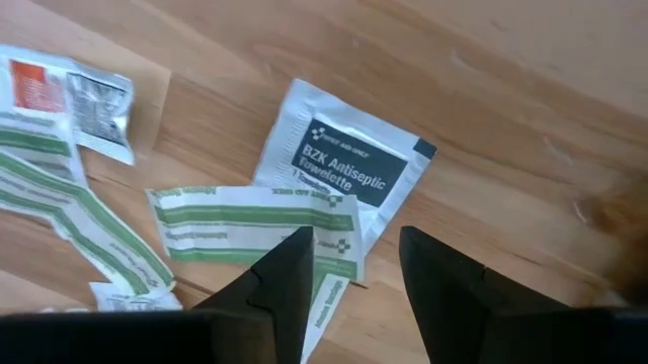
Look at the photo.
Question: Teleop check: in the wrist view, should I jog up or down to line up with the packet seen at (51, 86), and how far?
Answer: 0.05 metres up

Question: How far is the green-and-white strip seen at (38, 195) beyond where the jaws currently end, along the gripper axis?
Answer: 0.03 metres

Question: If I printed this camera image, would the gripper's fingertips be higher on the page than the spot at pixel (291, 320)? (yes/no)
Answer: Yes

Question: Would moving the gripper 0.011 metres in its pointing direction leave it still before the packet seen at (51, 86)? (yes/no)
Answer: Yes

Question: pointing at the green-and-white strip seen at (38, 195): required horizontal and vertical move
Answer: 0.13 metres left, 0.00 metres up

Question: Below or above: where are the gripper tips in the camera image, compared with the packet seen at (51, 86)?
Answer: Below

